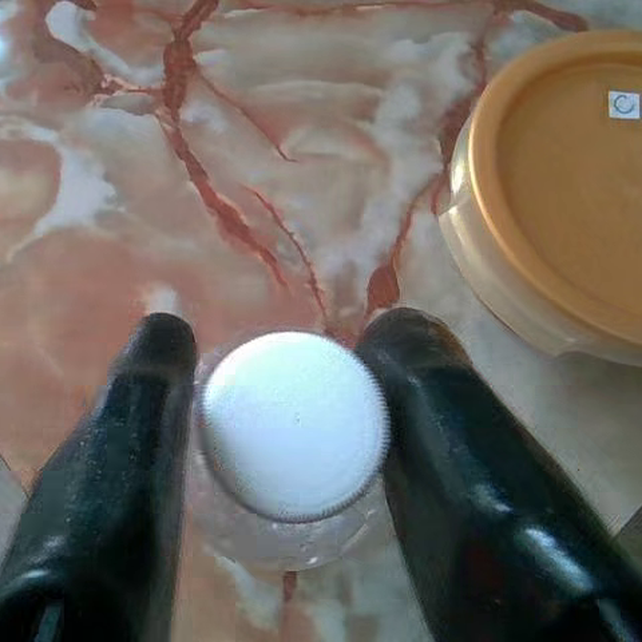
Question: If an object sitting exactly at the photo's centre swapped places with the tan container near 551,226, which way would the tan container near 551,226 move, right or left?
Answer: Left

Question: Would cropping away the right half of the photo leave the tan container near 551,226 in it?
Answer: No

